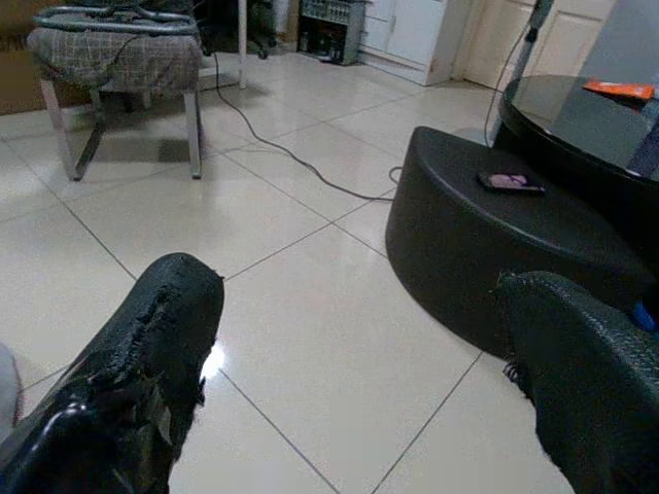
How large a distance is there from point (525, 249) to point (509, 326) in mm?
758

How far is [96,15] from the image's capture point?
4.063ft

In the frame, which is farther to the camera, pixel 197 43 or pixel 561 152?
pixel 197 43

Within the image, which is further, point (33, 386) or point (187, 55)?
point (187, 55)

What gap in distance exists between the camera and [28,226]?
1.101 metres

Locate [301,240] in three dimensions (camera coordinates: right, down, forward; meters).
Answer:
(-0.078, -0.009, 1.180)

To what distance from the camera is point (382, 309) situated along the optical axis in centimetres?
101.6

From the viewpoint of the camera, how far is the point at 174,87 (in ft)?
3.796

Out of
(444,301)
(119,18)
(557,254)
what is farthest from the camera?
(119,18)

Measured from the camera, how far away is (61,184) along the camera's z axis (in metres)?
1.259

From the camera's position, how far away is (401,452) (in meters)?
0.763

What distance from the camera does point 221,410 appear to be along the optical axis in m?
0.783

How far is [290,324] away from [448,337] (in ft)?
1.201

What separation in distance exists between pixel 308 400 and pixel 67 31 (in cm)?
108.3

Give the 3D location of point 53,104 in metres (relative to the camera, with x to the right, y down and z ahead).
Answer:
(-0.745, -0.377, 1.133)

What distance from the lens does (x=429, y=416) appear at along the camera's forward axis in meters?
0.823

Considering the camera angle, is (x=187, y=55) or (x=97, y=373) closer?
(x=97, y=373)

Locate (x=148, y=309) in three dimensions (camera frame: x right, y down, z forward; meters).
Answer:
(-0.031, 0.011, 0.071)

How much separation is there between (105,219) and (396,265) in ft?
2.649

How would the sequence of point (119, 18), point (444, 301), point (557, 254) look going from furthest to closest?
1. point (119, 18)
2. point (444, 301)
3. point (557, 254)

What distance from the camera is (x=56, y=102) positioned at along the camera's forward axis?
1.135 metres

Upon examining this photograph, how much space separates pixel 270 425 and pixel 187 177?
0.883 m

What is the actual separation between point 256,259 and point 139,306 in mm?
1040
